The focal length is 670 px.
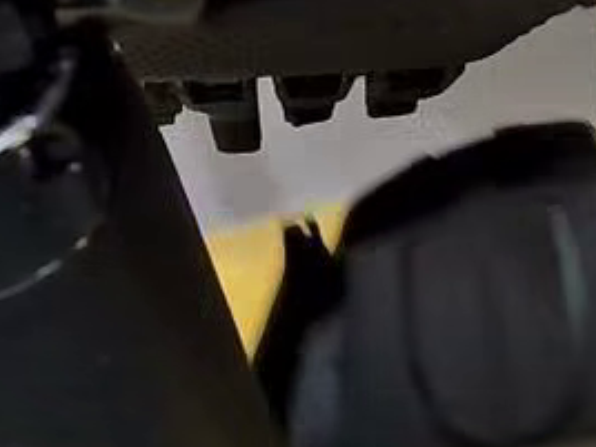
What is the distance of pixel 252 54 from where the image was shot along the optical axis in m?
0.069

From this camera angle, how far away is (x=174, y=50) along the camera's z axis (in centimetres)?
6.6

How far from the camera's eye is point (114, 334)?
0.059 m

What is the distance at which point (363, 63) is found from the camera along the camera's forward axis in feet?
0.242

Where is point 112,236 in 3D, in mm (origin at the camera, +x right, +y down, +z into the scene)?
(-17, 1, 58)

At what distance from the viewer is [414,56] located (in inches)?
2.95

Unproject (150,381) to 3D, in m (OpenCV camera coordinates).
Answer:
(-0.014, 0.015, 0.062)

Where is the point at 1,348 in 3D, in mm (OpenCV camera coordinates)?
(-26, 11, 55)

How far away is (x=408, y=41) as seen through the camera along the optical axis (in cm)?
6.9

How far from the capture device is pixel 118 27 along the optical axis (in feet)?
0.198

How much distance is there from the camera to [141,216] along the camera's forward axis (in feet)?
0.201

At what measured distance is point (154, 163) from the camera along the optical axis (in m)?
0.064
